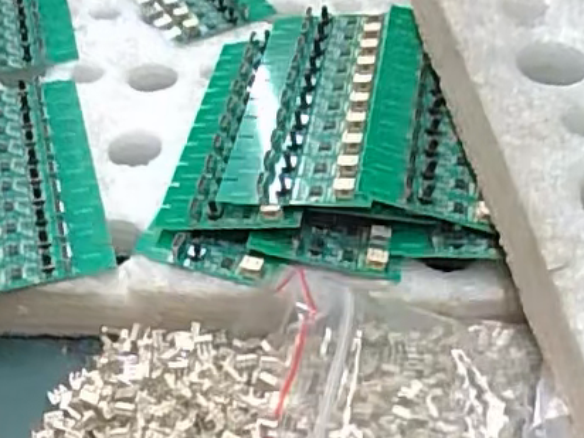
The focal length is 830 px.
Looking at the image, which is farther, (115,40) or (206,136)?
(115,40)

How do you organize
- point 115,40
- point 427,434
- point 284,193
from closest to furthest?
point 427,434
point 284,193
point 115,40

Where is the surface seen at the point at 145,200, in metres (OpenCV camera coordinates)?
(-0.066, -0.008, 0.367)

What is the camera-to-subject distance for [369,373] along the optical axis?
32.2 cm

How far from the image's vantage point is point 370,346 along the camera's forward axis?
329 mm

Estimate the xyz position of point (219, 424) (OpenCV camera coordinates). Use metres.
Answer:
(-0.028, 0.078, 0.310)

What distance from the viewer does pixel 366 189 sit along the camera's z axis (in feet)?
1.071

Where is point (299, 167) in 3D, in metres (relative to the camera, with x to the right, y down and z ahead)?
(0.003, -0.021, 0.341)

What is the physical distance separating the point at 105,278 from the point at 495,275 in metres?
0.155

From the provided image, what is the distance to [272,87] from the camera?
15.06 inches

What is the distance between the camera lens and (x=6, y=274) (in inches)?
12.93

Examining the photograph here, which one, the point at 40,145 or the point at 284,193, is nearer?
the point at 284,193

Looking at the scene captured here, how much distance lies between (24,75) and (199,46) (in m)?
0.095

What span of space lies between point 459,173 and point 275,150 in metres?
0.076

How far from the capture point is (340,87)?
1.241 feet

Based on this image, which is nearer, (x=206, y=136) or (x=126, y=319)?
(x=126, y=319)

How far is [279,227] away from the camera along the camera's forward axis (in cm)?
33.2

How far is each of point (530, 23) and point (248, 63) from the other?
0.136 metres

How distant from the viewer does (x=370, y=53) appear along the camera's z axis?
1.293ft

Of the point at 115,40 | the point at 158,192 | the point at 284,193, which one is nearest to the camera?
the point at 284,193

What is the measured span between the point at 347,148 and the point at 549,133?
0.259 feet

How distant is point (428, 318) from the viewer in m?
0.328

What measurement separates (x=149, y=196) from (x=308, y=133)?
3.01 inches
